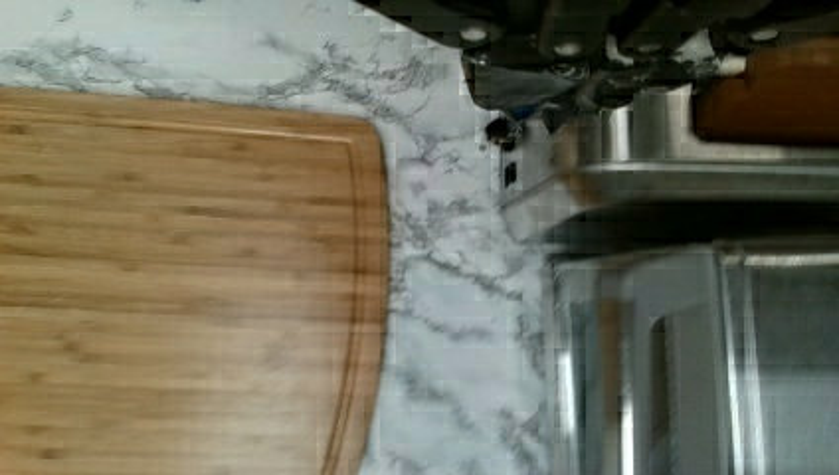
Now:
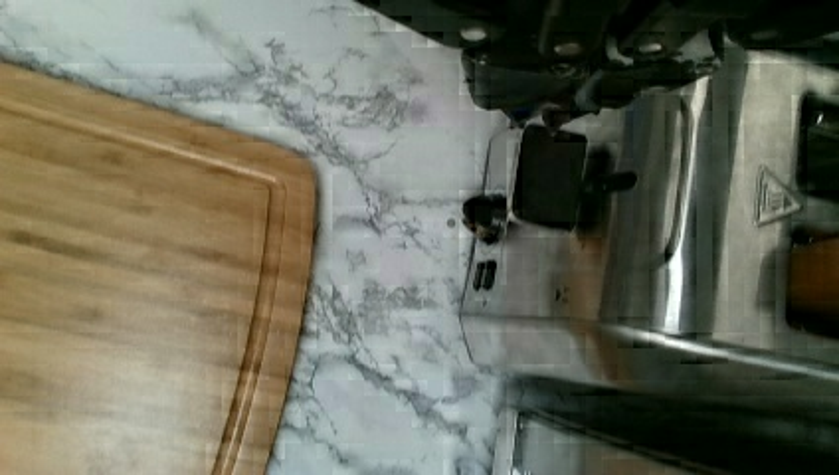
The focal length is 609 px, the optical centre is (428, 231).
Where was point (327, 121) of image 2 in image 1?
[377, 92]
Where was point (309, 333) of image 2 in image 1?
[395, 245]
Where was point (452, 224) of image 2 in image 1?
[483, 149]
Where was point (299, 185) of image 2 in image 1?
[367, 141]
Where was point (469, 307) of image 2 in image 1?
[505, 201]
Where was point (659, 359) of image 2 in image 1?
[615, 178]
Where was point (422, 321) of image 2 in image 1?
[474, 223]
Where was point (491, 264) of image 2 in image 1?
[513, 164]
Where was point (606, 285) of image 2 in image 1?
[576, 144]
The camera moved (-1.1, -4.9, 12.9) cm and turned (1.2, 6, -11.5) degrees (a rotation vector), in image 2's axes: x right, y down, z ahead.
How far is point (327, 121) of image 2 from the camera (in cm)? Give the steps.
Match in image 1: (377, 92)
Lens distortion: small
Corrected for the turn = (377, 92) rotated by (-1.2, -6, 11.5) degrees = (341, 90)
Disparity in y = 90 - 121 = -31 px
Pixels from centre = 90 - 231 = -141 px
Depth = (focal length · move down - pixels from centre · move ahead) / disparity = (609 · (-4.9) - (-141) · 12.9) / (-31) = (-2984.1 - (-1818.9)) / (-31) = -1165.2 / (-31) = 37.6 cm
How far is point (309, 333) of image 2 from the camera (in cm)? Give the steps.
Match in image 1: (395, 245)
Lens distortion: small
Corrected for the turn = (395, 245) rotated by (-1.2, -6, 11.5) degrees = (327, 245)
Disparity in y = 245 - 333 = -88 px
Pixels from centre = 245 - 231 = 14 px
Depth = (focal length · move down - pixels from centre · move ahead) / disparity = (609 · (-4.9) - 14 · 12.9) / (-88) = (-2984.1 - 180.6) / (-88) = -3164.7 / (-88) = 36.0 cm
